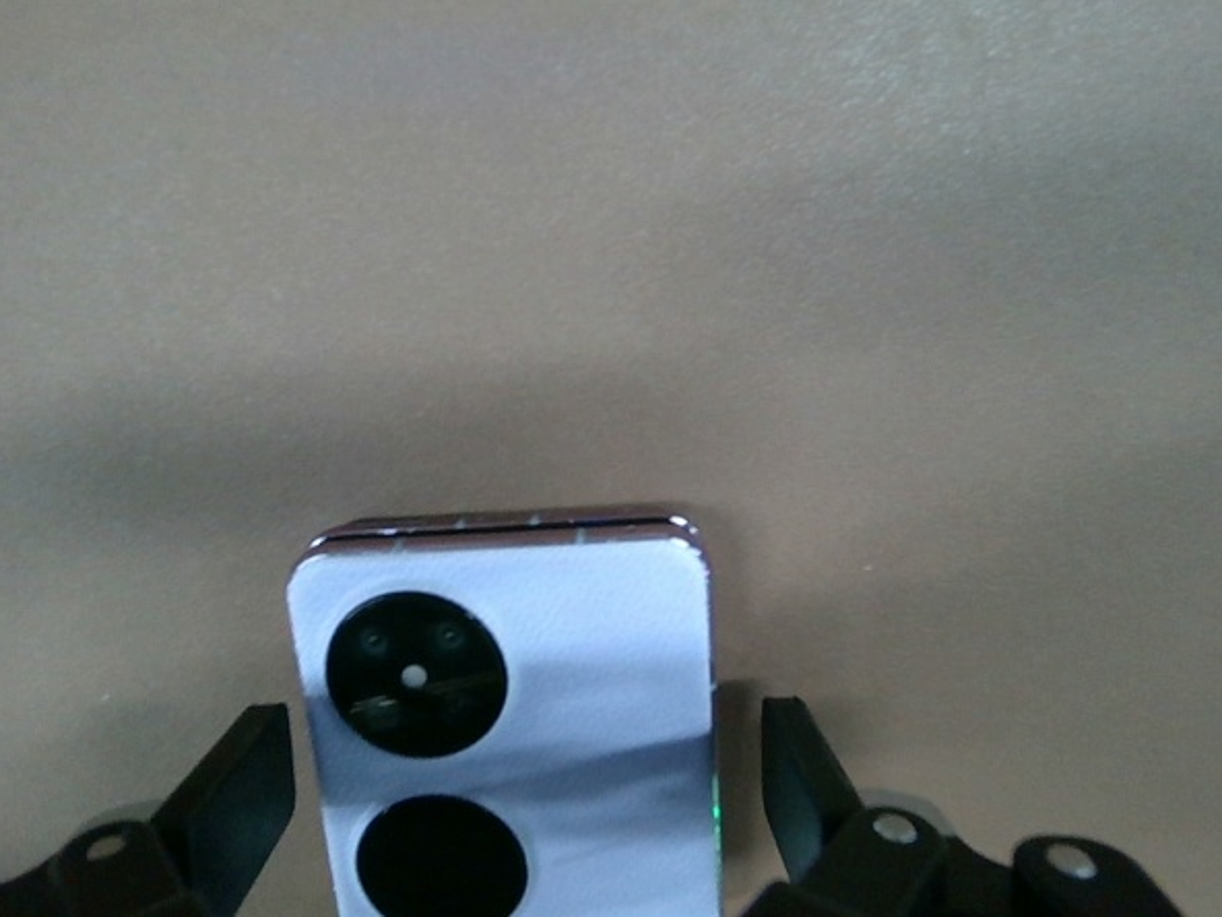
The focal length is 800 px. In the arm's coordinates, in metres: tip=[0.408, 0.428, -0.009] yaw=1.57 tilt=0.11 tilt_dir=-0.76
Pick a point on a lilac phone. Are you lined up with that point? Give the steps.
Lilac phone: pixel (504, 719)
Going straight down, the gripper lands at: (528, 715)
Error right in the image ~ 0.000 m
Error up in the image ~ 0.016 m
Image right, in the arm's axes = (cos(yaw), sin(yaw)) = (cos(1.57), sin(1.57)) = (0.001, 1.000)
Image up, in the arm's axes = (-sin(yaw), cos(yaw)) = (-1.000, 0.001)
Move = error right * image right + error up * image up = 0.000 * (0.001, 1.000) + 0.016 * (-1.000, 0.001) = (-0.016, 0.000) m
Goal = tip + move = (0.408, 0.428) + (-0.016, 0.000) = (0.392, 0.428) m
Length of the move = sqrt((-0.016)**2 + 0.000**2) = 0.016 m
Lined up (within 0.02 m)? 0.016 < 0.02, so yes
